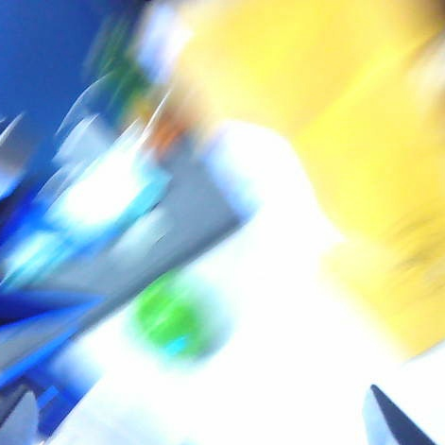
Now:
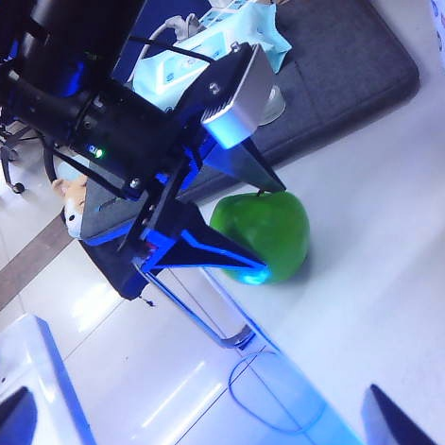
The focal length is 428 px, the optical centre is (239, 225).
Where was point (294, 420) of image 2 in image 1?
out of view
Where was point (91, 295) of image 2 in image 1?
out of view
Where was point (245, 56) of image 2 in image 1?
moved
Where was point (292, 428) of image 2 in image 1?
out of view
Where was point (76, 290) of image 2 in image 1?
out of view
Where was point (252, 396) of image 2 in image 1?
out of view
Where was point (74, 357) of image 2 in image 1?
out of view
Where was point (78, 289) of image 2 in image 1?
out of view
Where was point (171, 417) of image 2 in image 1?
out of view
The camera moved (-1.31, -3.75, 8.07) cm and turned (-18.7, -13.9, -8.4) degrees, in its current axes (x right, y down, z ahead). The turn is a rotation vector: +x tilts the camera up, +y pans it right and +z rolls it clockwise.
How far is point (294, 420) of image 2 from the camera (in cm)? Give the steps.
In image 1: out of view, so can't triangulate
Estimated depth ≈ 112.0 cm
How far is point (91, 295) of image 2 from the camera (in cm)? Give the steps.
In image 1: out of view, so can't triangulate
Estimated depth ≈ 182.0 cm
